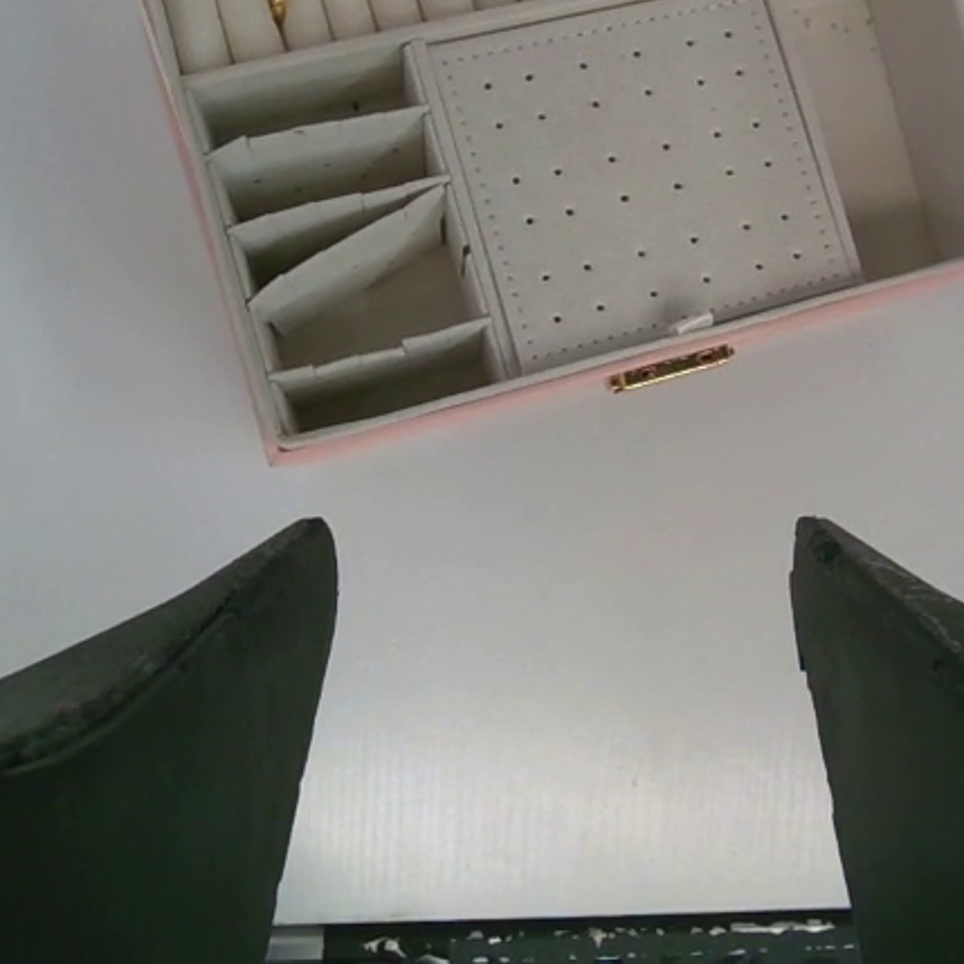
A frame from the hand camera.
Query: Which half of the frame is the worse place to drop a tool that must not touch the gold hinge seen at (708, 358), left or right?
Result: right
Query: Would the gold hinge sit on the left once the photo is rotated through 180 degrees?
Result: yes
